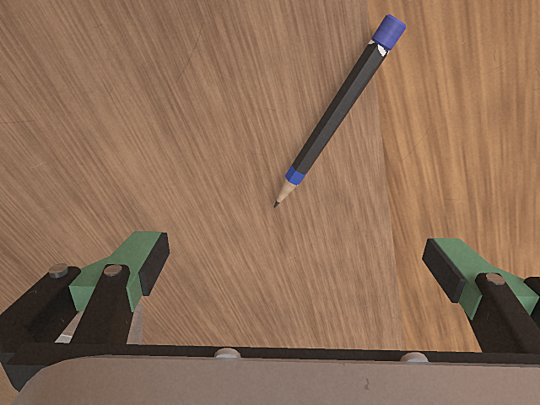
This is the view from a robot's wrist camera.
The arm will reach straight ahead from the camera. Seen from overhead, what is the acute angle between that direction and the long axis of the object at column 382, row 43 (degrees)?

23°

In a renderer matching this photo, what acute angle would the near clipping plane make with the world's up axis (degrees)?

54°

